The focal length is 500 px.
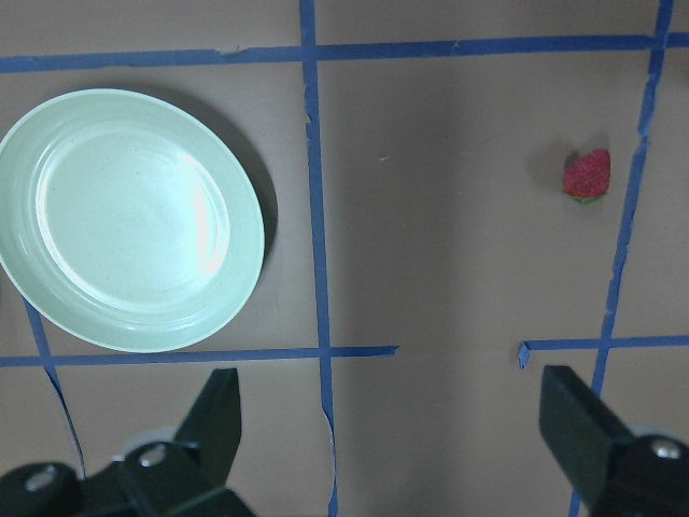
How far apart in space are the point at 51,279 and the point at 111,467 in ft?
1.109

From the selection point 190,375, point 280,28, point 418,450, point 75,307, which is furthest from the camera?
point 418,450

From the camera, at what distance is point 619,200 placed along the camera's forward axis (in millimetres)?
382

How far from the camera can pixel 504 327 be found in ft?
1.385

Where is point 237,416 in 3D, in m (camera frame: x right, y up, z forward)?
(-0.032, -0.045, 0.141)

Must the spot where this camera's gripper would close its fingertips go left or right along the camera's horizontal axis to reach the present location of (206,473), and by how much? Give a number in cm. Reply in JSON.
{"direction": "left", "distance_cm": 4.3}

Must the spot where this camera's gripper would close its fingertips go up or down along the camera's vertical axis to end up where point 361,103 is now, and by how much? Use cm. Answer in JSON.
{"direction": "up", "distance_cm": 14.6}

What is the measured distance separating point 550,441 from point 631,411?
1.263 ft

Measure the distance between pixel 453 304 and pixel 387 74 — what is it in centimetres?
18.7

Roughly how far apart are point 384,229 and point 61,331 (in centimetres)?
28.2

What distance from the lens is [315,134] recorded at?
362mm

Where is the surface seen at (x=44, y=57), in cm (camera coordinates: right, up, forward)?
(-21.0, 13.6, 34.1)

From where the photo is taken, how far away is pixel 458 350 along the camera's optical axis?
1.410ft

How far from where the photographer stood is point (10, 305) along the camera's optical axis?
1.347 feet

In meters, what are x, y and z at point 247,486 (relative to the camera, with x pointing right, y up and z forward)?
(-0.102, -0.221, 0.485)

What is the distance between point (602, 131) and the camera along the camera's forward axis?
36.2 cm

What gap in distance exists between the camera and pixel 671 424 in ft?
1.514

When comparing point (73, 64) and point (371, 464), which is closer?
point (73, 64)

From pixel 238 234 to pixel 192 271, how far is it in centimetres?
5.2

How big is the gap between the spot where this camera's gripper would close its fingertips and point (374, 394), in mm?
299

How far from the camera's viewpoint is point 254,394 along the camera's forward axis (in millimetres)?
445

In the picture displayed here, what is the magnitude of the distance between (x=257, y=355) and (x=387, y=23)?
0.914ft

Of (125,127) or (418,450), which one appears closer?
(125,127)

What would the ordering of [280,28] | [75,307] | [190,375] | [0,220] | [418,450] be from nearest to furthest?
[280,28] → [0,220] → [75,307] → [190,375] → [418,450]

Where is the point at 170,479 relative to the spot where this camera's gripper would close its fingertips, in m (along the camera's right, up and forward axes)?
(-0.045, -0.002, -0.068)

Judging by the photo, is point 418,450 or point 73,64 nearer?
point 73,64

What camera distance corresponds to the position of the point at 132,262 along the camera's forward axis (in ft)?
1.282
